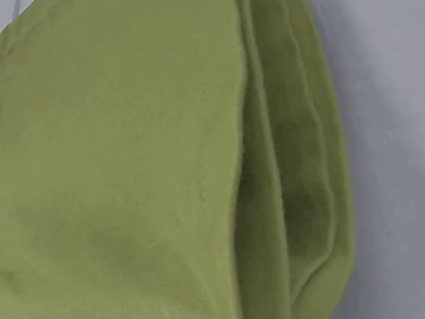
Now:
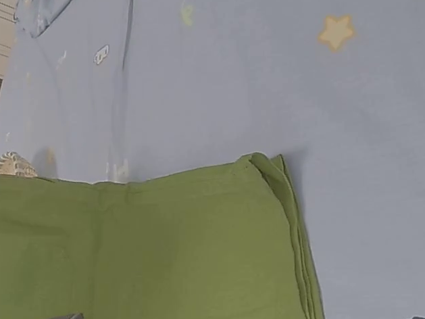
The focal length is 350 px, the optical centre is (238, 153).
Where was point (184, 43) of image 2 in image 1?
hidden
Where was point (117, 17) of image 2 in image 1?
[11, 9]
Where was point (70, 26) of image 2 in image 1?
out of view
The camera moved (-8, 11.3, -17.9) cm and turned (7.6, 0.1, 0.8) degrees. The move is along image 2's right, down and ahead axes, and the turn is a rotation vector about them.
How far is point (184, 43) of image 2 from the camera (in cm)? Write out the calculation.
Match in image 1: hidden, so can't triangulate
Depth by eye ≈ 42.8 cm
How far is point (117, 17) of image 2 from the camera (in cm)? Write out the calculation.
Match in image 1: (11, 9)
Lens distortion: too large to triangulate
Depth by eye ≈ 58.2 cm
